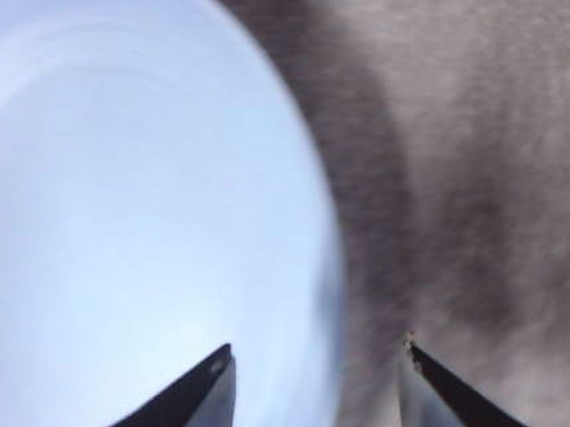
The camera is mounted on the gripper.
The z-distance from the camera to the surface at <162, 279> is 7 inches.
The estimated depth of the surface at <521, 4> from the camera is 6 inches.
The range from the camera to the surface at <352, 307> is 6 inches.
